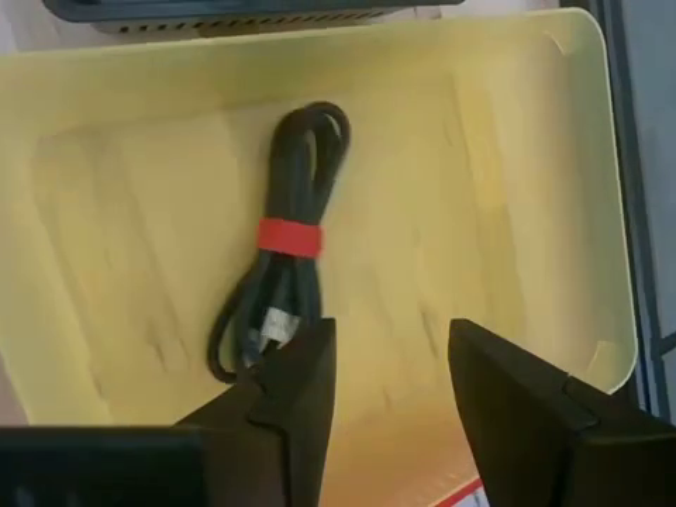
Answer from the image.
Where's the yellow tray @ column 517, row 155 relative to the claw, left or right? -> Confirmed: right.
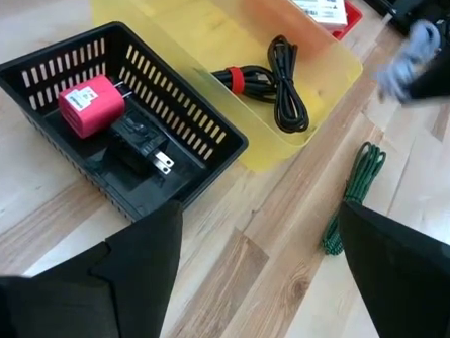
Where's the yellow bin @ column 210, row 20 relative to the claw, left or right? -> Confirmed: left.
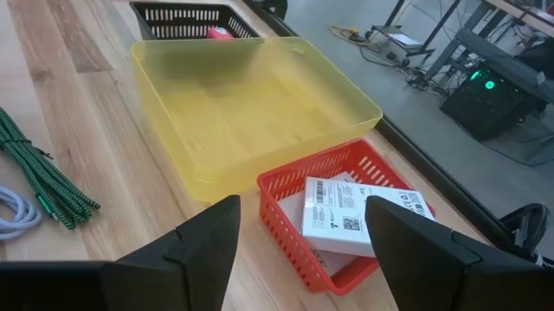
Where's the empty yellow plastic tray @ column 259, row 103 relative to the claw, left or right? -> Confirmed: left.
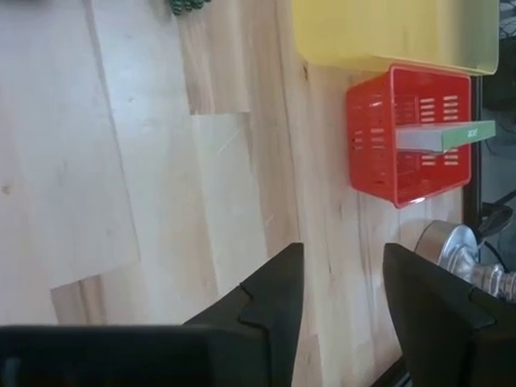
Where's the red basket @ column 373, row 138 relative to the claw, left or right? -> Confirmed: right.
